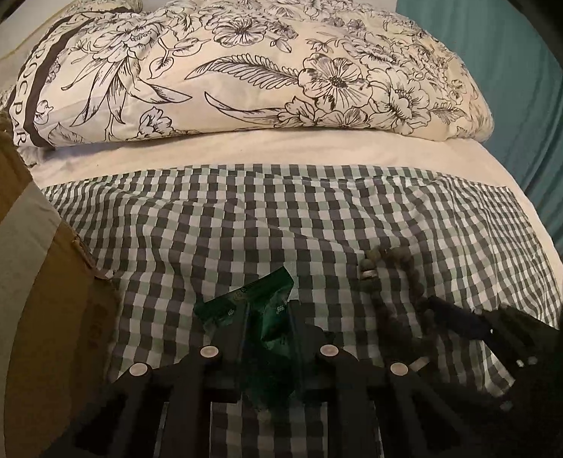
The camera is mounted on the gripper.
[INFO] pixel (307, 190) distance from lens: 9 inches
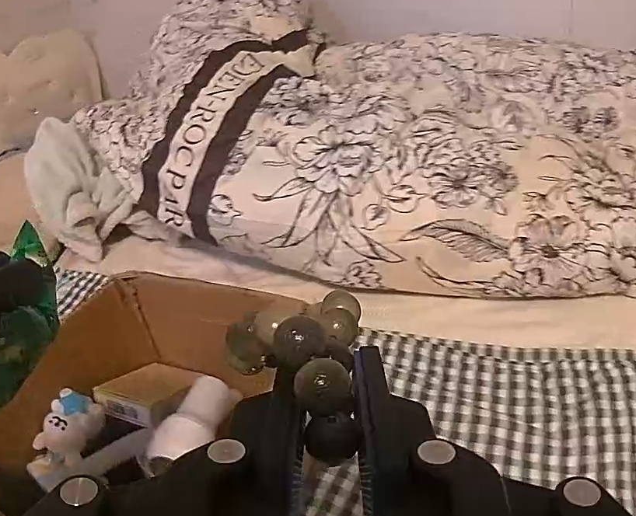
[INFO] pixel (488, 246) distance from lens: 22 inches
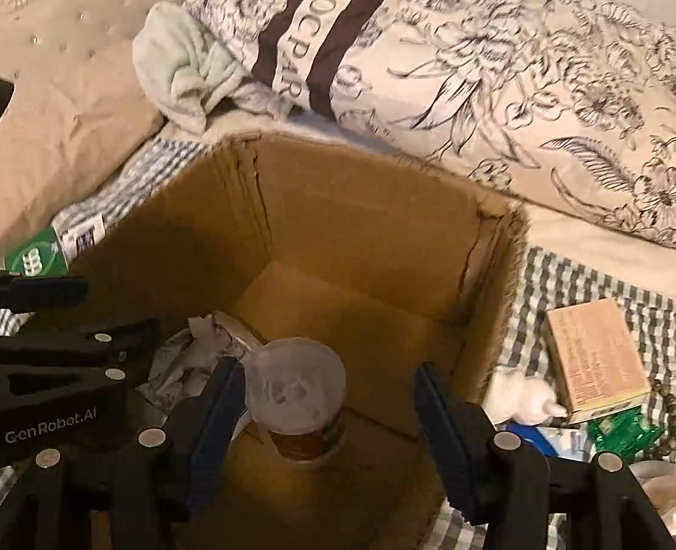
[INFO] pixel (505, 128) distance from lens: 15 inches
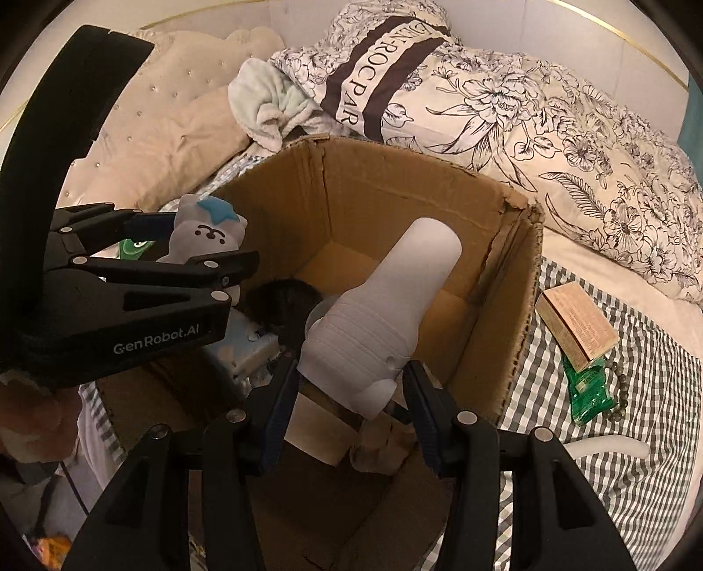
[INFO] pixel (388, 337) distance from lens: 4 inches
